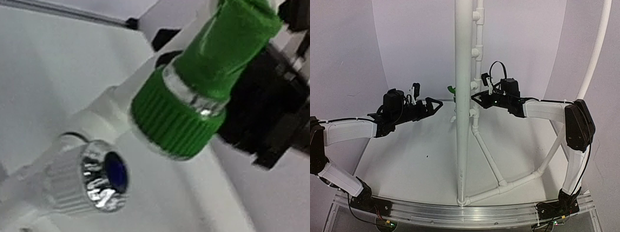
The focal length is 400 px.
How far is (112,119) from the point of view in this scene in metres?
0.288

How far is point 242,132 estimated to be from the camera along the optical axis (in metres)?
0.278

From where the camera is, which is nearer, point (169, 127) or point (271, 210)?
point (169, 127)

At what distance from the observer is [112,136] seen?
0.956ft

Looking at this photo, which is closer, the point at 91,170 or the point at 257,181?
the point at 91,170

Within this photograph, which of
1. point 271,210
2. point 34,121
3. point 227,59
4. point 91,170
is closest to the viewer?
point 227,59

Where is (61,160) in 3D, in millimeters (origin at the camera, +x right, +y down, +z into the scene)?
(-46, 22, 195)

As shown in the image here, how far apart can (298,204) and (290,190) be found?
3.3 centimetres

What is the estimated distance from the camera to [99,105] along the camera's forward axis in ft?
0.953

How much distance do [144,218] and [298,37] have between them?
1.094 ft

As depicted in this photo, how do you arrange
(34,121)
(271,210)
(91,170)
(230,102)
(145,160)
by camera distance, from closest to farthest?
(91,170), (230,102), (34,121), (145,160), (271,210)

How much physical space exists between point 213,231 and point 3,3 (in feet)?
1.632

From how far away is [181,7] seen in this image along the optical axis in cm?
85.5

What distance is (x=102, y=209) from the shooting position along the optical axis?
191 mm

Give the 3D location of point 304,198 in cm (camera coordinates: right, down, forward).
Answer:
(29.3, 16.0, 73.8)

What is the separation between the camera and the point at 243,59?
14.1 centimetres

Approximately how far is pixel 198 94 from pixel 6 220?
12.8 cm

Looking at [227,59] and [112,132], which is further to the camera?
[112,132]

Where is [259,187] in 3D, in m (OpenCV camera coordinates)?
(0.212, 0.144, 0.782)

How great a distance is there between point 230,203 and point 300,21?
1.731ft

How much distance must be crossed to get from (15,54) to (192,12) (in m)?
0.451

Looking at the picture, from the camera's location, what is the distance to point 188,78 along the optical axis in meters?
0.155

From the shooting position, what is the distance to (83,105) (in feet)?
1.841
